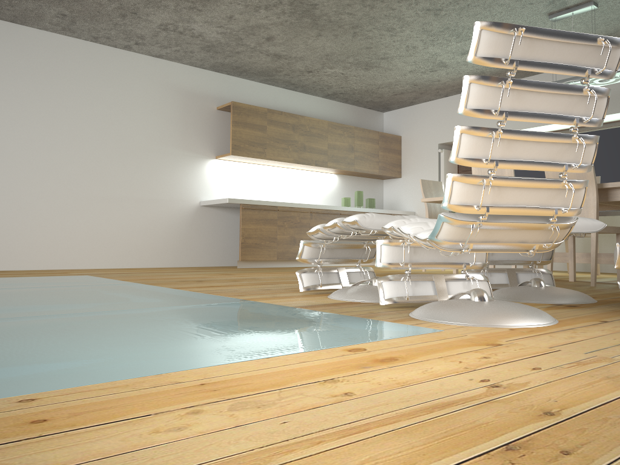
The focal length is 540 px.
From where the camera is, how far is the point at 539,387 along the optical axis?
105 centimetres

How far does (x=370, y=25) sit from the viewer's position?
529 cm

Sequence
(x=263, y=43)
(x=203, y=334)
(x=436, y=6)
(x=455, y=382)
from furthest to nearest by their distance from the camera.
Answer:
(x=263, y=43), (x=436, y=6), (x=203, y=334), (x=455, y=382)

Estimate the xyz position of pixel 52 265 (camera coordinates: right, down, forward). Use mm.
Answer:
(-2627, 502, 5485)

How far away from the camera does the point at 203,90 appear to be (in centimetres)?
666

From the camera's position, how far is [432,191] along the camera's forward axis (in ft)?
19.7

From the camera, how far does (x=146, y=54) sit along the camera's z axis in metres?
6.16

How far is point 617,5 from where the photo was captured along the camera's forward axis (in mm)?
4804

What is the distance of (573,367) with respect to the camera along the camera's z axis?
1218 mm

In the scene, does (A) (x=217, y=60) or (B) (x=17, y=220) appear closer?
(B) (x=17, y=220)

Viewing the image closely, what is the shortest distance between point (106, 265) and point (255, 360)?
16.5 ft

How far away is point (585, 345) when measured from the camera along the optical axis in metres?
1.50

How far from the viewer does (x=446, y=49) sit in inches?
234

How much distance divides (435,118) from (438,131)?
0.63ft

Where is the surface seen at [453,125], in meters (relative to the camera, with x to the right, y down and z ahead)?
(2.05, -1.31, 7.70)

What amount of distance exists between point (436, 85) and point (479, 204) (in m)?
5.82

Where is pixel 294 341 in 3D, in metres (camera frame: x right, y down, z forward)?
(-0.04, 0.35, 1.51)

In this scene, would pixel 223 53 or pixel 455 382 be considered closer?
pixel 455 382

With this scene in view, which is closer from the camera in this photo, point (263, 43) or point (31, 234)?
point (31, 234)

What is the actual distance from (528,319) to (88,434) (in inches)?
60.5

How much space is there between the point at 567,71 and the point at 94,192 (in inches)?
202

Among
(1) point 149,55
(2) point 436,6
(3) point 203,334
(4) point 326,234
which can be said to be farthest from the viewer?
(1) point 149,55

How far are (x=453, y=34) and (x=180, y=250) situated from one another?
387cm
